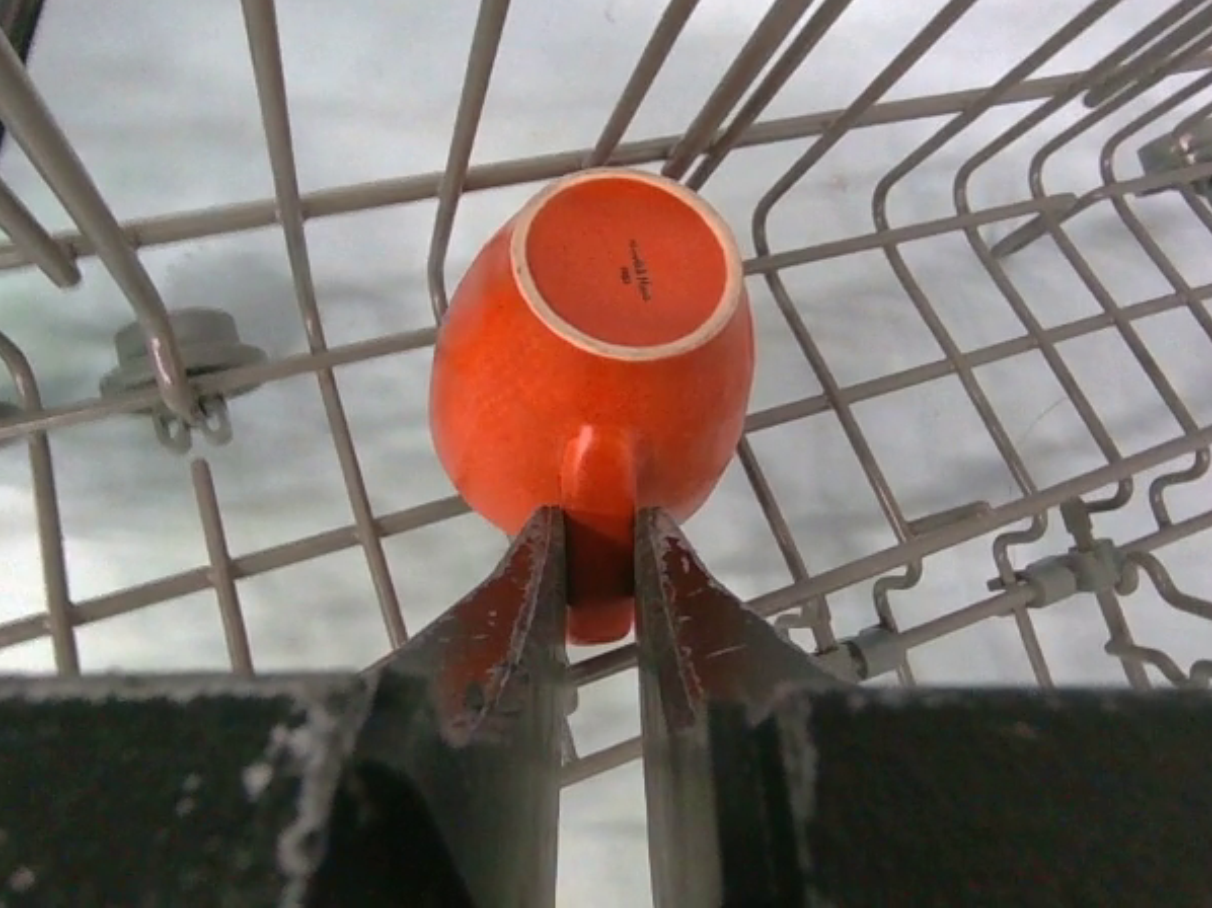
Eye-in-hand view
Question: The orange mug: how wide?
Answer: Width-wise, the orange mug comes in at 0.052 m.

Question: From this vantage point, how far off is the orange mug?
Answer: The orange mug has a depth from the camera of 0.125 m.

